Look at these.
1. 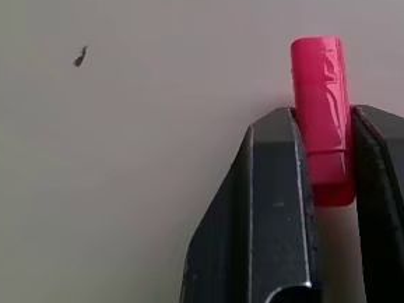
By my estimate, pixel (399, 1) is 5.1 inches from the camera.
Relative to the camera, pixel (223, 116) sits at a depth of 4.6 inches.
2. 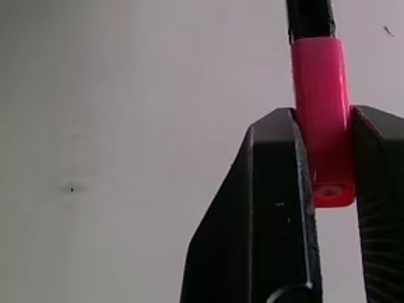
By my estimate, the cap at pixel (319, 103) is 3.8 inches from the camera.
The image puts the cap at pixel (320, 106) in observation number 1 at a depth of 3.7 inches.
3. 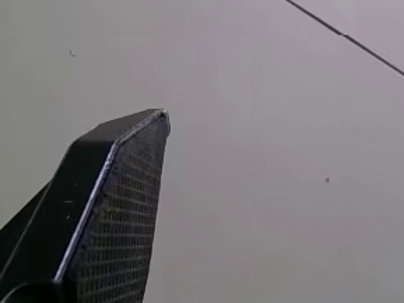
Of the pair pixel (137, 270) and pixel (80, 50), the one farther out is pixel (80, 50).
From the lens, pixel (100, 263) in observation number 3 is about 2.7 inches away.
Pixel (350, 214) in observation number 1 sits 4.2 inches from the camera.
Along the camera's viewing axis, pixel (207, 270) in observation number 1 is 2.6 inches out.
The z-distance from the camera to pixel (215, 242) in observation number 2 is 2.6 inches.
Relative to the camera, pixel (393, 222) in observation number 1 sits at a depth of 2.6 inches.
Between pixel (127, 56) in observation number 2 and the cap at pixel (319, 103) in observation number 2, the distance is 4.7 inches.
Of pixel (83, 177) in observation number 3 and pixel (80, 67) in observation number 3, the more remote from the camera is pixel (80, 67) in observation number 3.
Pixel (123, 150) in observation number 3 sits 3.1 inches from the camera.
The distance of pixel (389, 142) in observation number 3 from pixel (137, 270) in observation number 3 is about 7.0 inches.
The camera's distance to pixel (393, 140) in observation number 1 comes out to 3.0 inches.
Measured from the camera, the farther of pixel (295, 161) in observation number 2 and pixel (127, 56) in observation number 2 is pixel (127, 56) in observation number 2.
